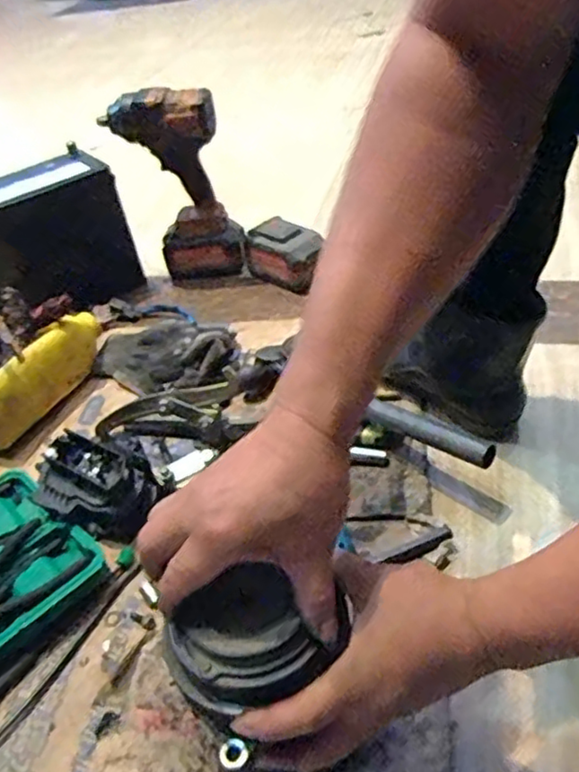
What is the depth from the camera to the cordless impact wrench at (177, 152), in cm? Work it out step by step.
Edges: (152, 87), (197, 280)
Physical span across the line of sight ≈ 30.9 cm
Span in the image = √((197 − 152)² + (280 − 87)²) = 198 px
Focal length ≈ 650 px
Distance = focal length × physical span / span in the image = 650 × 30.9 / 198 = 101.4 cm
